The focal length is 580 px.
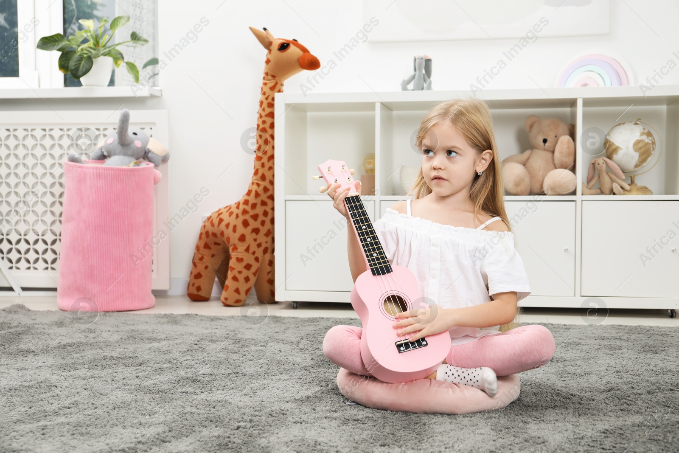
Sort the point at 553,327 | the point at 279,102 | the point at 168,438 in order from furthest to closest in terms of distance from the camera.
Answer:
the point at 279,102 → the point at 553,327 → the point at 168,438

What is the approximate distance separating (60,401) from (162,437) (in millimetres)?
289

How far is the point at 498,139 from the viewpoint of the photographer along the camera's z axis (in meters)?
2.18

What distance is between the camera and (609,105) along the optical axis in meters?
2.08

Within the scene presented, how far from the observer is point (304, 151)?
2.25 m

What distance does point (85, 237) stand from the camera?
1936mm

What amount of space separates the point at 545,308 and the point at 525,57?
0.93m

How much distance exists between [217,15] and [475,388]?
189cm

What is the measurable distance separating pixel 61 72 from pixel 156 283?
1000 millimetres

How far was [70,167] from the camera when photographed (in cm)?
198

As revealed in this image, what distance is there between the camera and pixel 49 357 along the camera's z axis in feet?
4.25

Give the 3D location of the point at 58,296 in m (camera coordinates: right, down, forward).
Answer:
(-0.97, 0.24, 2.00)

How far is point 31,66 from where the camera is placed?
244 cm

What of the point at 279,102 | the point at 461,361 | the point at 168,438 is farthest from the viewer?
the point at 279,102

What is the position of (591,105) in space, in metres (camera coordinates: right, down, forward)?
(0.90, -0.43, 2.05)

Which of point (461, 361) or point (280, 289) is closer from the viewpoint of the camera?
point (461, 361)

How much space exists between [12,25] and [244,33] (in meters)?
1.02

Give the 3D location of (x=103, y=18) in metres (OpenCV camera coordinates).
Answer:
(-0.92, -0.81, 2.24)

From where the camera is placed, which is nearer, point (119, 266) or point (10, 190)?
point (119, 266)

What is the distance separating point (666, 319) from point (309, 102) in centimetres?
137

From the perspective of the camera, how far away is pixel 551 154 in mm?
1993

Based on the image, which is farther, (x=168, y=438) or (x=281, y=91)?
(x=281, y=91)

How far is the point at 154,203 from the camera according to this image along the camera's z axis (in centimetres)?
226
